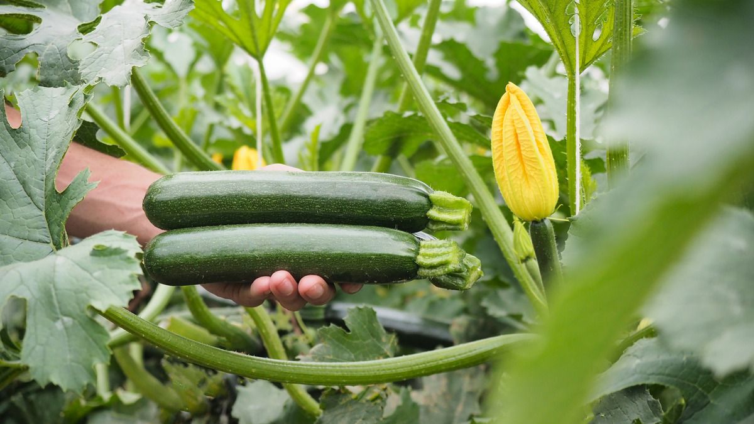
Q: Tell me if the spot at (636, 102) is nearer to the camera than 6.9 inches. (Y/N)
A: N
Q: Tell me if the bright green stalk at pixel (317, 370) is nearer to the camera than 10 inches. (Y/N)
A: N
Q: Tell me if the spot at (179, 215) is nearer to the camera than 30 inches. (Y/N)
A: Y
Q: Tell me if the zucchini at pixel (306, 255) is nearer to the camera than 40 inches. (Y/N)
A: Y
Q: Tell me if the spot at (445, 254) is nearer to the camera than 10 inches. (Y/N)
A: N
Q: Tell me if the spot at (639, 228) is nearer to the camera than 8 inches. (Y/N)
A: N
